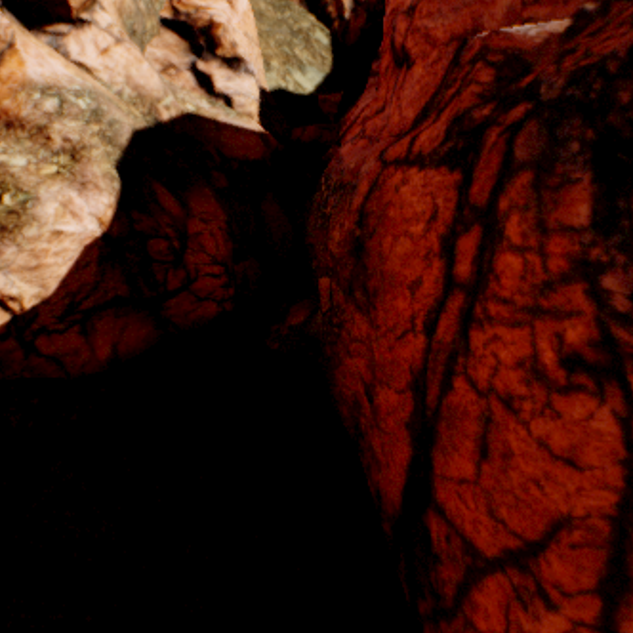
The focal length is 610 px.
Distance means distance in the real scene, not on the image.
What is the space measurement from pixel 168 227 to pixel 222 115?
16.8 ft

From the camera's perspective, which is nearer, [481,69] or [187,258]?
[481,69]

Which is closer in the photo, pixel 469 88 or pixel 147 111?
pixel 469 88

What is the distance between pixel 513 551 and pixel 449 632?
7.55 feet

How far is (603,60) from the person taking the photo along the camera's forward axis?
8.20m

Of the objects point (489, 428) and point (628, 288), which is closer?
point (628, 288)

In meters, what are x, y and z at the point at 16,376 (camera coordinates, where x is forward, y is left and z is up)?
(12.69, 6.09, -1.23)

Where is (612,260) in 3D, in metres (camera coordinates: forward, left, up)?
(7.34, -3.65, 0.69)

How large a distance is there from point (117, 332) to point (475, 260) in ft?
27.1

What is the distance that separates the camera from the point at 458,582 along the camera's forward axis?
941 centimetres

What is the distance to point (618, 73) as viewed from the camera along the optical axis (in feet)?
26.3

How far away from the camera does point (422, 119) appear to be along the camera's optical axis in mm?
12007

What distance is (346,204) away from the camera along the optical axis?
43.4ft

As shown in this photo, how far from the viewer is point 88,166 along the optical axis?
13708mm

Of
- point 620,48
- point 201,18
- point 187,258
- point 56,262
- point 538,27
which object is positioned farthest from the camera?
point 201,18

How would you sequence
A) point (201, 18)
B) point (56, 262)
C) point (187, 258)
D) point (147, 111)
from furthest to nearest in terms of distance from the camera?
point (201, 18)
point (147, 111)
point (187, 258)
point (56, 262)

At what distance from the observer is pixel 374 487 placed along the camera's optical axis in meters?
12.5

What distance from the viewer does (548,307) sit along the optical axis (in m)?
7.78

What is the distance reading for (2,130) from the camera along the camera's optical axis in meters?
13.6

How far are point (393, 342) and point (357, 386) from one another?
2099mm

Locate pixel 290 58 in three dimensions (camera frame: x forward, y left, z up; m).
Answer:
(24.07, 0.96, 10.18)

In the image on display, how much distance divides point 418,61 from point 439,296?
5925 millimetres

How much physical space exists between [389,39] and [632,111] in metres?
8.30
